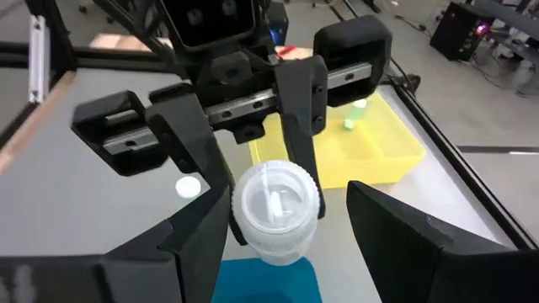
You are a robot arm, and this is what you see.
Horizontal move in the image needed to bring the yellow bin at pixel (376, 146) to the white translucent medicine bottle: left.
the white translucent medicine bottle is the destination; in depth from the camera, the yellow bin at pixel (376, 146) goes closer
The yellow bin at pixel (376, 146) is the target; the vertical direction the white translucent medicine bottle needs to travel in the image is up.
